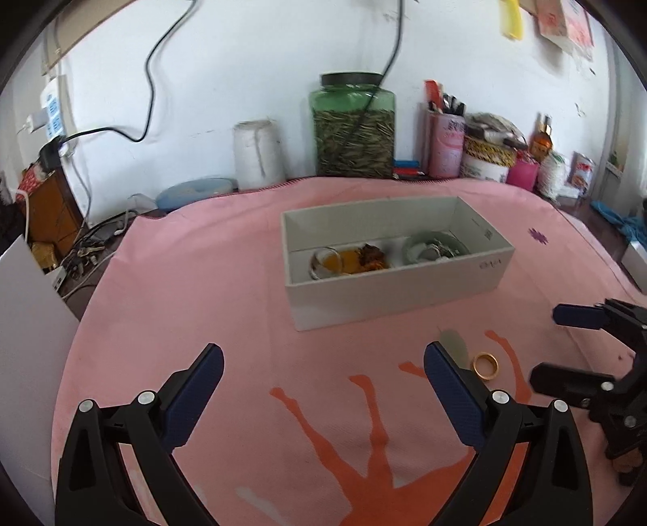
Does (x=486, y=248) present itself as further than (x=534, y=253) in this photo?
No

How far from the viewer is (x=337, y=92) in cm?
25.7

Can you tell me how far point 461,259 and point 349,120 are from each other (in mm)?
232

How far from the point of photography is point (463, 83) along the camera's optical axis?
11.40 inches

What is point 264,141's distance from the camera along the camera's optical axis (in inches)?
11.75

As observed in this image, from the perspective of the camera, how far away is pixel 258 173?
320 mm

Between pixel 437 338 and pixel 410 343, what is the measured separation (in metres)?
0.022

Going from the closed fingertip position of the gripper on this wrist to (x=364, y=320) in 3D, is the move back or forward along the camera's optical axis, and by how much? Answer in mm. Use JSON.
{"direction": "forward", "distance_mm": 50}

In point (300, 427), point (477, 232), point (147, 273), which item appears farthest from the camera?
point (147, 273)

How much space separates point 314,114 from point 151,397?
0.352 meters

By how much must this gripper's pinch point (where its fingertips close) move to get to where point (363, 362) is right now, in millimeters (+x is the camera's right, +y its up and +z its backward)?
(26, -23, -26)

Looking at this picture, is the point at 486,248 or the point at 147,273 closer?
the point at 486,248

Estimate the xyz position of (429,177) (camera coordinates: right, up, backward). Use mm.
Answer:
(178, 166, -373)

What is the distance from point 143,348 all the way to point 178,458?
0.337ft

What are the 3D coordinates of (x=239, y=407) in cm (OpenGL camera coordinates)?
(-5.4, -8.4, -13.6)

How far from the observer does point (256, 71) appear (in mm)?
270

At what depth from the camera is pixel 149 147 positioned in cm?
31.4

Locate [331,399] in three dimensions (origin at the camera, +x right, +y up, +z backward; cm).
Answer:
(0.4, -7.6, -13.9)

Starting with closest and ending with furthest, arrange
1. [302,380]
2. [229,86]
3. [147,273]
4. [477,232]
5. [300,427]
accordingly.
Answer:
[300,427]
[302,380]
[477,232]
[147,273]
[229,86]

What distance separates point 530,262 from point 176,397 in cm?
32.3

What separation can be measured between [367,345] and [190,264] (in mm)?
201

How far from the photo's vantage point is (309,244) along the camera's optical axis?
239 millimetres

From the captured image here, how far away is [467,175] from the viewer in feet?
1.179

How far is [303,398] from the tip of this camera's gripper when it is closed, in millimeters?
45

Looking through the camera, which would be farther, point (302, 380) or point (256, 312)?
point (256, 312)

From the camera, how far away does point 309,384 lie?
0.485 ft

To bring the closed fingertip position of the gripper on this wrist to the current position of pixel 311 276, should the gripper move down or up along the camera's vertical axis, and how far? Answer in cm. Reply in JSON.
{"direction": "up", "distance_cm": 3.3}
